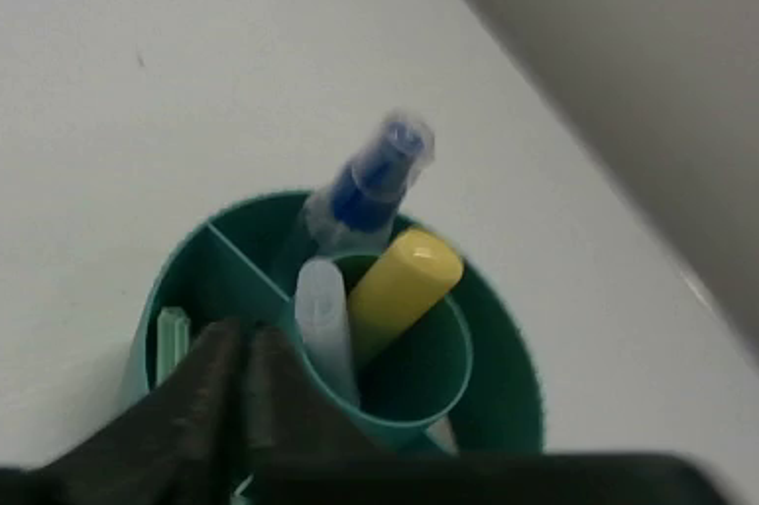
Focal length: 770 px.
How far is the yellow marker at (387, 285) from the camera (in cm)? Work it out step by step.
Actual size ~ 2.4 cm
Endpoints: (370, 267), (418, 319)
Apparent size = sqrt((418 - 370)**2 + (319 - 267)**2) = 71 px
Depth = focal length * actual size / apparent size = 770 * 2.4 / 71 = 26.0 cm
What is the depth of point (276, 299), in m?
0.27
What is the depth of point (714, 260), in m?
0.54
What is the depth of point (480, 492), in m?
0.03
